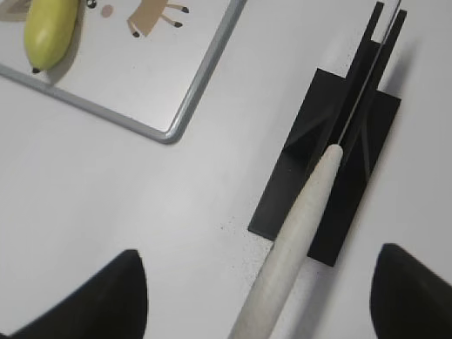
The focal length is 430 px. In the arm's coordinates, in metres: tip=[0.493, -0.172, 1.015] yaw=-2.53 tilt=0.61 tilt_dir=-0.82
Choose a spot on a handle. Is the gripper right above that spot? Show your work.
Handle: at (285, 262)
Going straight down, the gripper lands at: (275, 277)
Offset right in the image ≈ 0.005 m
Offset up in the image ≈ 0.007 m
Image right, in the arm's axes = (cos(yaw), sin(yaw)) = (cos(-2.53), sin(-2.53)) = (-0.819, -0.574)
Image up, in the arm's axes = (-sin(yaw), cos(yaw)) = (0.574, -0.819)
Move = offset right · image right + offset up · image up = 0.005 · (-0.819, -0.574) + 0.007 · (0.574, -0.819) = (0.000, -0.009) m
Goal = tip + move = (0.493, -0.172) + (0.000, -0.009) = (0.493, -0.181) m
Distance to move = √(0.000² + (-0.009)²) = 0.009 m
Lined up (within 0.02 m)? 0.009 < 0.02, so yes
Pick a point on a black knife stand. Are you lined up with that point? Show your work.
Black knife stand: at (362, 181)
Going straight down, the gripper lands at: (275, 277)
Offset right in the image ≈ 0.067 m
Offset up in the image ≈ 0.074 m
Image right, in the arm's axes = (cos(yaw), sin(yaw)) = (cos(-2.53), sin(-2.53)) = (-0.819, -0.574)
Image up, in the arm's axes = (-sin(yaw), cos(yaw)) = (0.574, -0.819)
Move = offset right · image right + offset up · image up = 0.067 · (-0.819, -0.574) + 0.074 · (0.574, -0.819) = (-0.012, -0.099) m
Goal = tip + move = (0.493, -0.172) + (-0.012, -0.099) = (0.481, -0.271) m
Distance to move = √((-0.012)² + (-0.099)²) = 0.100 m
Lined up (within 0.02 m)? 0.100 ≥ 0.02, so no
